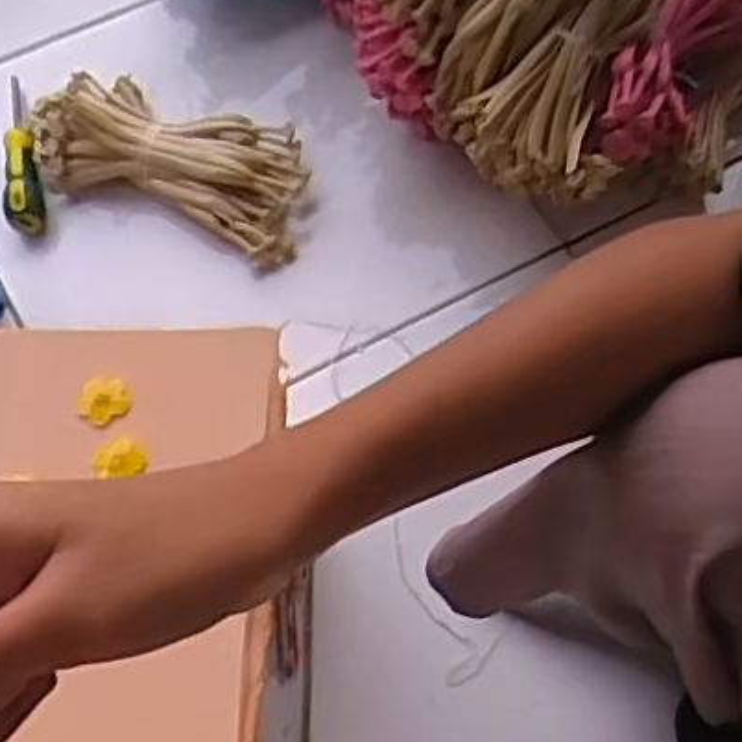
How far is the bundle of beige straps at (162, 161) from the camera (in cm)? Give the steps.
Edges: (29, 123), (307, 207)
Real size across the line of sight: about 23.2 cm
Size in pixels = sqrt((307 - 29)^2 + (207 - 123)^2) = 290 px
Focal length: about 1040 px
Depth = focal length * real size / size in pixels = 1040 * 23.2 / 290 = 83.2 cm
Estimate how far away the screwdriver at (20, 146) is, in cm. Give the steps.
Edges: (10, 77), (37, 238)
Real size across the line of sight: about 13.0 cm
Size in pixels = sqrt((37 - 10)^2 + (238 - 77)^2) = 163 px
Depth = focal length * real size / size in pixels = 1040 * 13.0 / 163 = 82.9 cm
